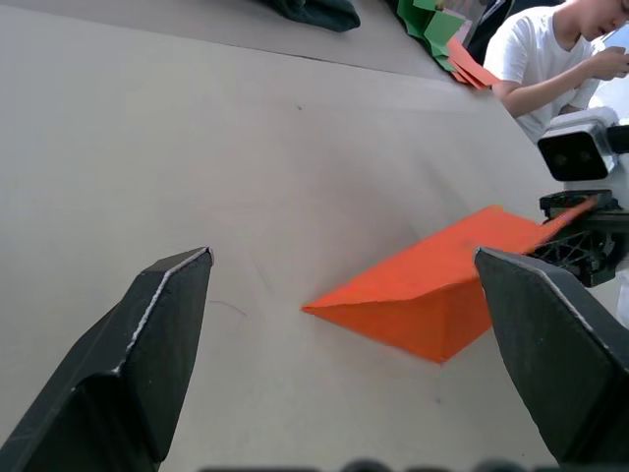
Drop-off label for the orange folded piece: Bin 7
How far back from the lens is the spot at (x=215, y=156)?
23 centimeters
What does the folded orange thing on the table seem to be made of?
Paper or thin card
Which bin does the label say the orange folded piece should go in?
Bin 7
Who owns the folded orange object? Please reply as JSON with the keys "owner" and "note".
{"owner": null, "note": "The photo doesn't show who owns it."}
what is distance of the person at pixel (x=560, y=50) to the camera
98 centimeters
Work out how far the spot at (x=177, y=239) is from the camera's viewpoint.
19 centimeters
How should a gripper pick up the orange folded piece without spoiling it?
Hold it lightly along a folded edge so it doesn't get crushed or torn.
